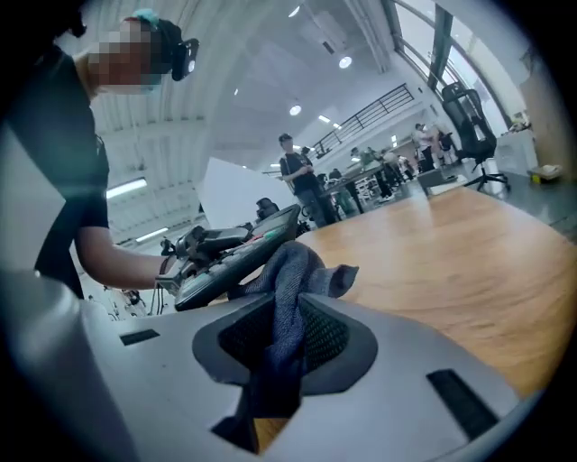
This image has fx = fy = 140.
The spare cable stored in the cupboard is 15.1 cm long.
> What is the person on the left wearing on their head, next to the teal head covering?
A dark head-mounted device
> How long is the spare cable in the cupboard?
15.1 cm
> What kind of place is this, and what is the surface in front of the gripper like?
It is a large, bright indoor workspace with a light wooden tabletop in front of the gripper.
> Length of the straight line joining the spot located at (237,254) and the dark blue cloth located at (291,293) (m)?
0.08
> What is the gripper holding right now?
A dark blue cloth
